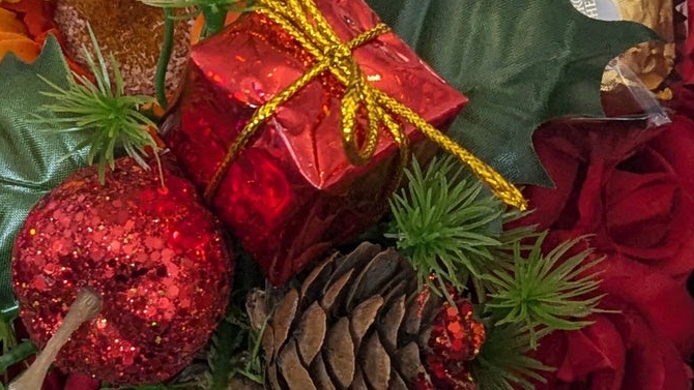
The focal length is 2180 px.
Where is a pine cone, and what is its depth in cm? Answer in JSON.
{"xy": [367, 343], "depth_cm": 36.9}
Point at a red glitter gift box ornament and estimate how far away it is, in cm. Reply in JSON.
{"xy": [300, 131], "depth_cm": 37.3}
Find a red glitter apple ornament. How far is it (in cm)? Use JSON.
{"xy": [119, 275], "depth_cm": 36.8}
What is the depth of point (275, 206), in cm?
38.0
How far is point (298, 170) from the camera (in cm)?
37.2
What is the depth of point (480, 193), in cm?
39.0
